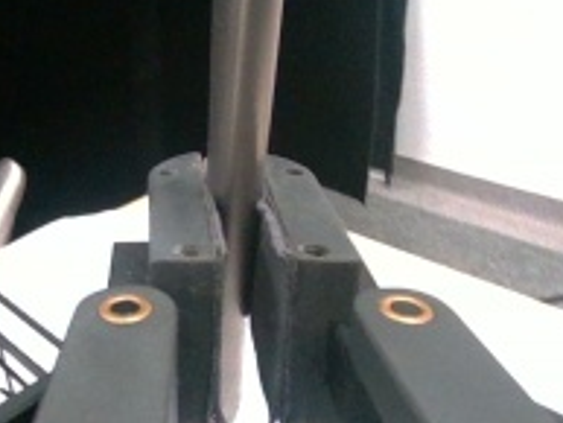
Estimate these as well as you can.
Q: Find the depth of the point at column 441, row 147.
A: 6.6 feet
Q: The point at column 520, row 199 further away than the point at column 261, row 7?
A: yes
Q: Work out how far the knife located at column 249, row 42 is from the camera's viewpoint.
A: 0.3 feet
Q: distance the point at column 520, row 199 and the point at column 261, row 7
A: 6.3 feet
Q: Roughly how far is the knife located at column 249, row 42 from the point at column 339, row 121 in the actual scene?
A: 4.9 feet
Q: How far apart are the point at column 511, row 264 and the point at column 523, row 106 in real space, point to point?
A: 1.4 feet
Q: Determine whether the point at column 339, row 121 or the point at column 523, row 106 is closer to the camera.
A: the point at column 339, row 121
